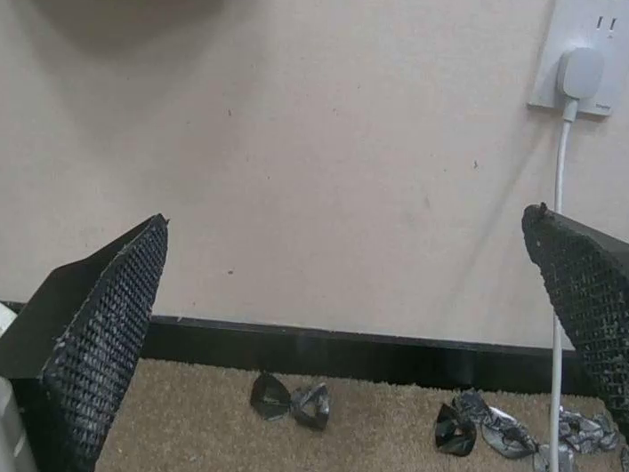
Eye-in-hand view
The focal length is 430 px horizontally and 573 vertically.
**Find the distance between the wall at (346, 217) and the camera. Measure in mm.**
504 millimeters.

**Which of these is closer to the viewer: the surface at (49, 148) or the surface at (247, 359)?**
the surface at (49, 148)

**Relative to the camera, is the surface at (78, 103) farther off than the surface at (260, 421)? Return a boolean.**
false

**How distant is the surface at (78, 103) from the wall at (346, 217)? Measure in mm.**
Estimated: 310 millimeters.

**Checking: how far is the surface at (347, 72) from my camera right now? Measure in mm.**
Estimated at 434 millimeters.

